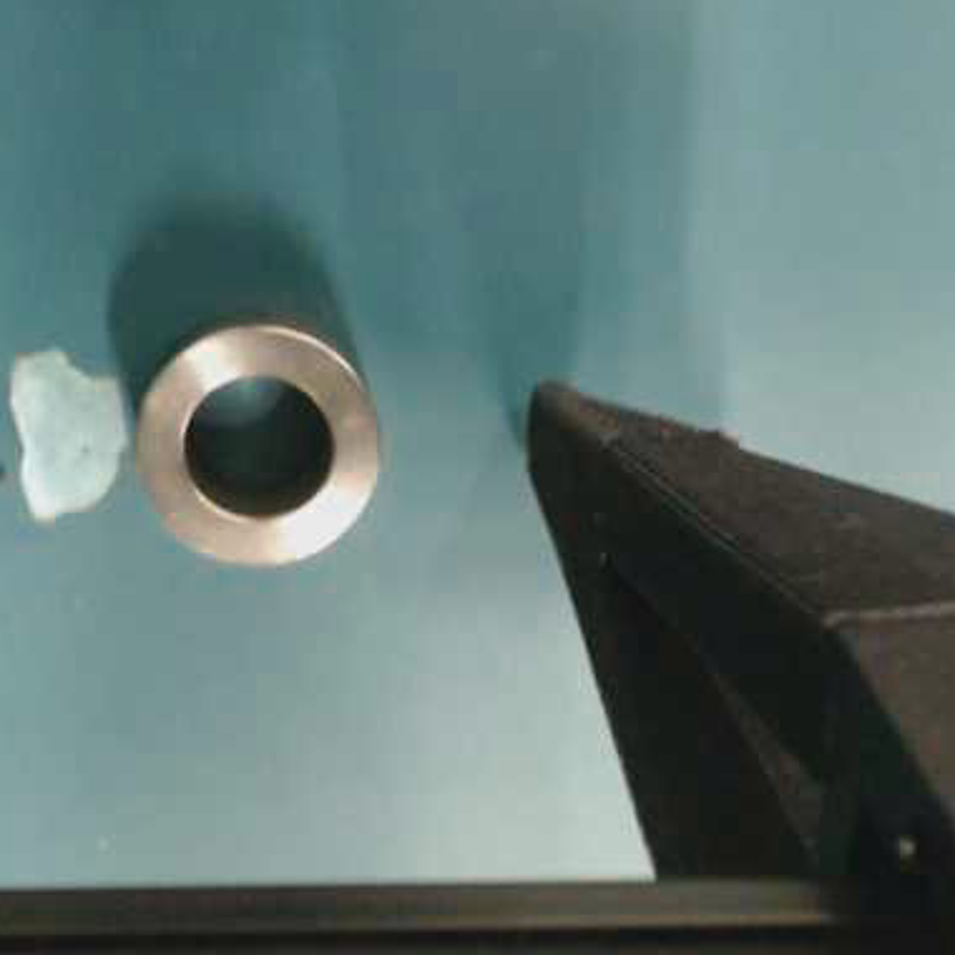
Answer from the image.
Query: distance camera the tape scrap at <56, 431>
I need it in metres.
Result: Around 0.15 metres.
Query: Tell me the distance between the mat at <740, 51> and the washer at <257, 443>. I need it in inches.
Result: 2 inches or so.
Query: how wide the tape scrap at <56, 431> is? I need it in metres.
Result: 0.01 metres or so.
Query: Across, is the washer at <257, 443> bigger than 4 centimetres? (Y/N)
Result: N
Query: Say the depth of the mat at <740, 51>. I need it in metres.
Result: It's 0.14 metres away.
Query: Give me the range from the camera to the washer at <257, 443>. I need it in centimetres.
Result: Its depth is about 15 centimetres.
